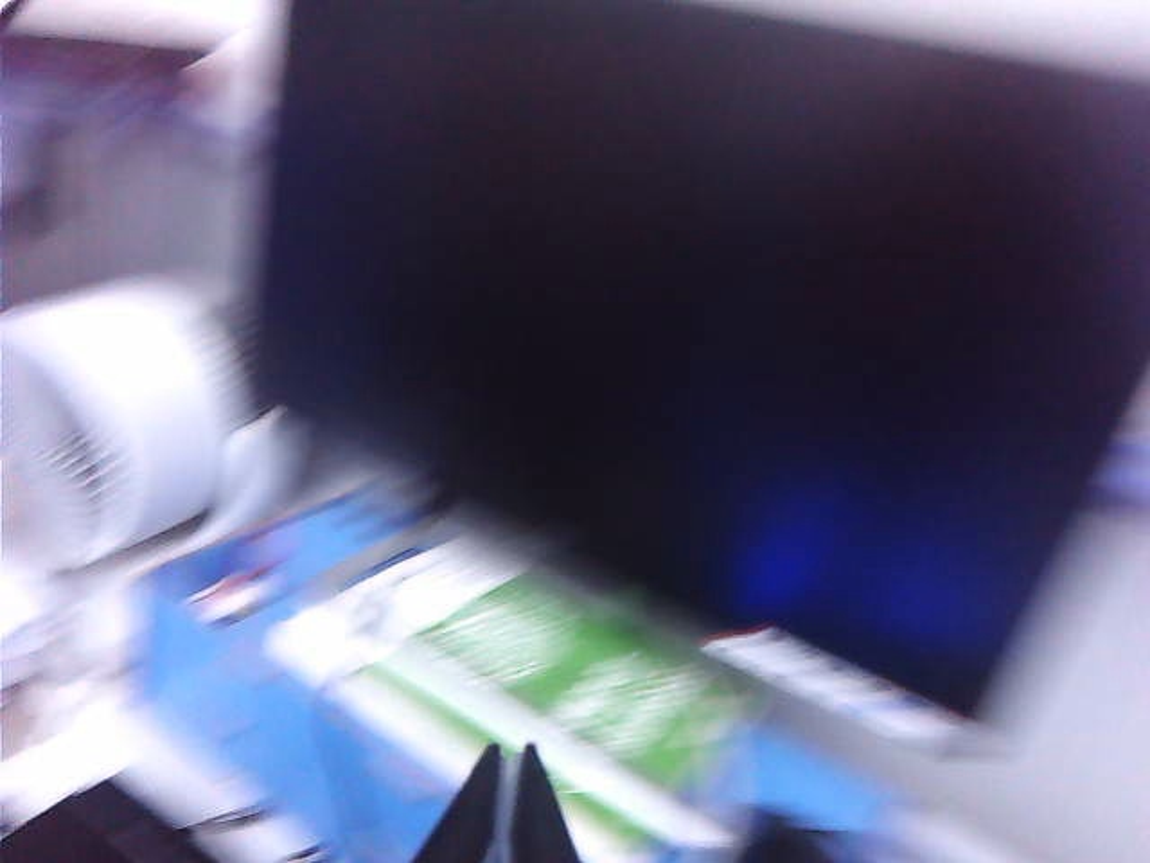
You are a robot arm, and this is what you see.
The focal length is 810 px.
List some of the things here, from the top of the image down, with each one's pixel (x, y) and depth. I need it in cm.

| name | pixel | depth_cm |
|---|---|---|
| black monitor | [831, 338] | 39.3 |
| white fan | [126, 401] | 58.8 |

